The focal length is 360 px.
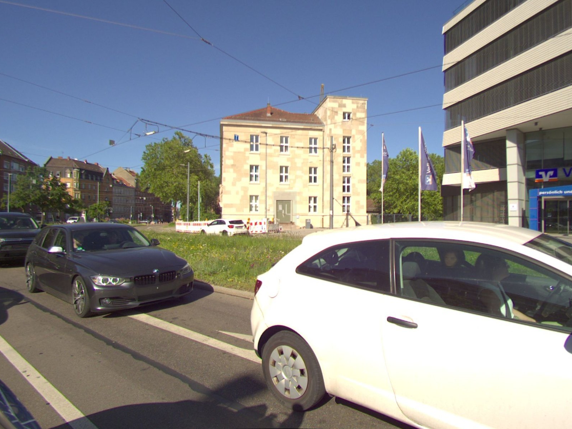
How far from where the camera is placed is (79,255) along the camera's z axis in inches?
222

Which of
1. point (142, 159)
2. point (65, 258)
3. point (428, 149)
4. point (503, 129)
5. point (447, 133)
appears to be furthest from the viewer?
point (142, 159)

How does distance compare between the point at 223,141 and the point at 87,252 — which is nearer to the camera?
the point at 87,252

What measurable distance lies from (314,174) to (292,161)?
392 centimetres

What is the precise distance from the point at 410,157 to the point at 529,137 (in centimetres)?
3750

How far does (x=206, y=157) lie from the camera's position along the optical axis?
69435 mm

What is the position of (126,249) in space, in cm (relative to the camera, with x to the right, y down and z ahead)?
(-281, 59, 622)

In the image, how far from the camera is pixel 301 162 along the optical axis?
1702 inches

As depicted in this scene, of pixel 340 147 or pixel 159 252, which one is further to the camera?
pixel 340 147

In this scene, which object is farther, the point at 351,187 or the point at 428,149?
the point at 351,187

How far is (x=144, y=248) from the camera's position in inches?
252

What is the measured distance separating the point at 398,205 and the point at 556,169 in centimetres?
3815

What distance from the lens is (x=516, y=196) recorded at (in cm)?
2851

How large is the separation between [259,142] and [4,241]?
33489 millimetres

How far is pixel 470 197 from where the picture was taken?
35.6 meters

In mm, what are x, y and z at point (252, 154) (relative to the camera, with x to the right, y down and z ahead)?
(-3975, -6843, 42073)

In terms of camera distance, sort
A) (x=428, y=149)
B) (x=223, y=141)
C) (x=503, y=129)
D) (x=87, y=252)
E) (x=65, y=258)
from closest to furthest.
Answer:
(x=65, y=258)
(x=87, y=252)
(x=428, y=149)
(x=503, y=129)
(x=223, y=141)

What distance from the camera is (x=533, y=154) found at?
96.8 ft

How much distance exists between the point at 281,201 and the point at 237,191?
5391 millimetres

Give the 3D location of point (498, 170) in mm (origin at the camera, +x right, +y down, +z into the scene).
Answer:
(18480, -3707, 31285)

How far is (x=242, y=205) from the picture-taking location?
41.8 meters

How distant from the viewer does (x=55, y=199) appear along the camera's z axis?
234 ft

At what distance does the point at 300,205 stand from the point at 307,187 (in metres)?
2.26
